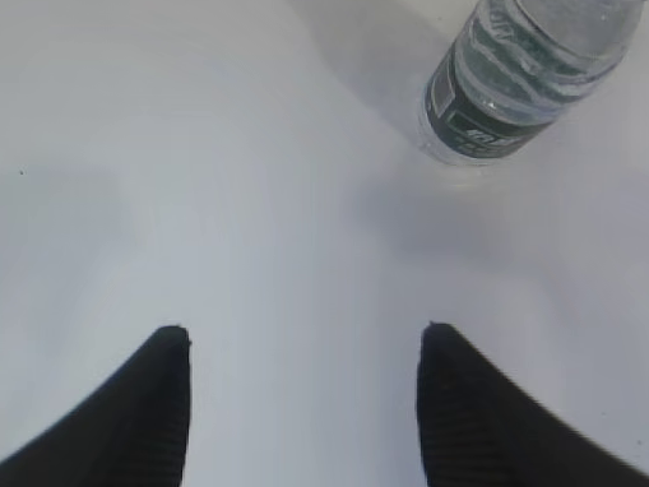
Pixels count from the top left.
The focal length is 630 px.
The spot at [143, 482] and the spot at [318, 176]: which one is nearer to the camera?
1. the spot at [318, 176]
2. the spot at [143, 482]
=> 2
Depth estimate for the spot at [17, 130], please.
1. 0.327 m
2. 0.202 m
=> 1
Estimate the distance between the camera and the spot at [364, 254].
1. 0.335 m
2. 0.178 m
=> 1
please estimate depth for the spot at [309, 403]
1. 0.067 m
2. 0.030 m
3. 0.320 m
4. 0.146 m
=> 3
